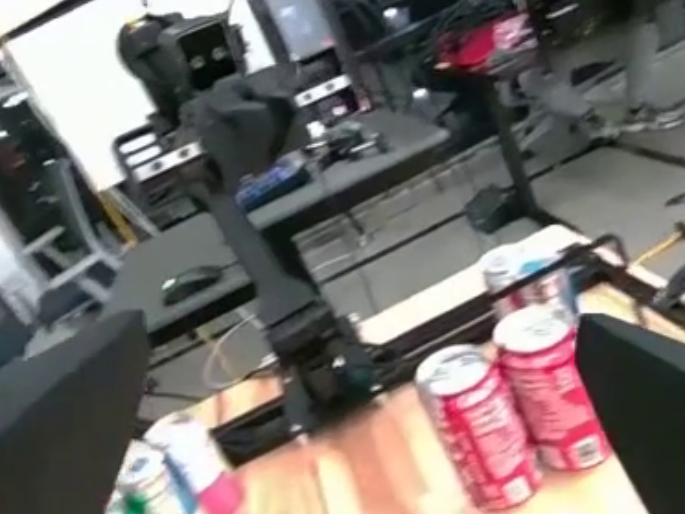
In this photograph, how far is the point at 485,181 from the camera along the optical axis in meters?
3.364

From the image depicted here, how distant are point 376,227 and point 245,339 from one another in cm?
102.7

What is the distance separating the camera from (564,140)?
10.880ft

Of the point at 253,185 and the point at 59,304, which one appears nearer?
the point at 253,185

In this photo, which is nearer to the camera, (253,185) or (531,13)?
(253,185)

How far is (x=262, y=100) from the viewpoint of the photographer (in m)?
0.463

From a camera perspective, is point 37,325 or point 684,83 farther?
point 684,83

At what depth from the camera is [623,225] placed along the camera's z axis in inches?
94.41

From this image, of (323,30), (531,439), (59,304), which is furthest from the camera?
(59,304)

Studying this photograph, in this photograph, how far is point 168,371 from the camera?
2.988m

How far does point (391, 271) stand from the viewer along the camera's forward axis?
288.4 centimetres

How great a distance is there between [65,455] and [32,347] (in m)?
3.254

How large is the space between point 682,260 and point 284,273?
5.992ft

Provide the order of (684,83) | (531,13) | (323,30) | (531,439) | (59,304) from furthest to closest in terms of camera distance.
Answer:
(684,83) > (59,304) > (531,13) > (323,30) > (531,439)

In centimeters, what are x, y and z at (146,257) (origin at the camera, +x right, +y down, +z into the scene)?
(-50.1, -0.1, 150.6)

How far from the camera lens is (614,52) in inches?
115.89

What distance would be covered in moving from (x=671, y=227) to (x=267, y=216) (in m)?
1.800

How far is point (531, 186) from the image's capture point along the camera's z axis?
2814 millimetres

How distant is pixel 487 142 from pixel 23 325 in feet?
9.286

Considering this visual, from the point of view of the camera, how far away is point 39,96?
2.770m

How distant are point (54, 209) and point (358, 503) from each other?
3.268 m

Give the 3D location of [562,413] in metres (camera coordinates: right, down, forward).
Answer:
(0.161, 0.115, 0.448)

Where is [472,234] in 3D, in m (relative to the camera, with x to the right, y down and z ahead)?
(0.615, -0.108, 2.866)
